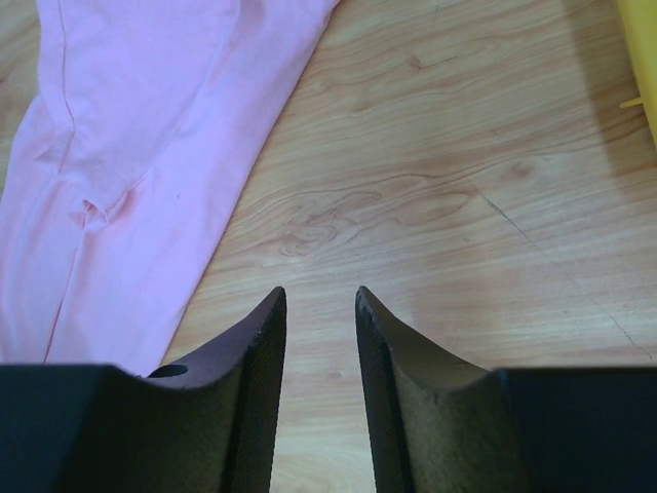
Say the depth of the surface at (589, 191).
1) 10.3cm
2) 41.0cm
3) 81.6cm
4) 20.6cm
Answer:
4)
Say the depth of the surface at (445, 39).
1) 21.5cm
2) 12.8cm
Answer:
1)
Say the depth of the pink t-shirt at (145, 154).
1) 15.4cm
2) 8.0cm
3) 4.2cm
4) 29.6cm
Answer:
4)
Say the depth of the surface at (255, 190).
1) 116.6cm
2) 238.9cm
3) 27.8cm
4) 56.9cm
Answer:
3)
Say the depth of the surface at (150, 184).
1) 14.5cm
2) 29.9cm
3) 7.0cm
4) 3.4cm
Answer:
2)
